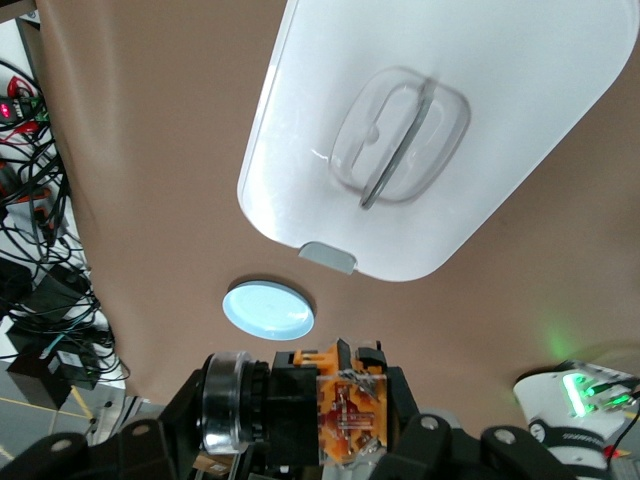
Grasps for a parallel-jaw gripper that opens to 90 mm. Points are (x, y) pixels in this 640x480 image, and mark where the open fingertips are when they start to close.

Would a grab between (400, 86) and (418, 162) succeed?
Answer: No

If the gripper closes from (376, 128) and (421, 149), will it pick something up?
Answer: Yes

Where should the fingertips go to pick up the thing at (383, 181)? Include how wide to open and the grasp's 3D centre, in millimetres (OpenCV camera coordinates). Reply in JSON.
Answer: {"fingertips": [[375, 144], [406, 160]], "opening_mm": 31, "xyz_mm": [58, -75, 325]}

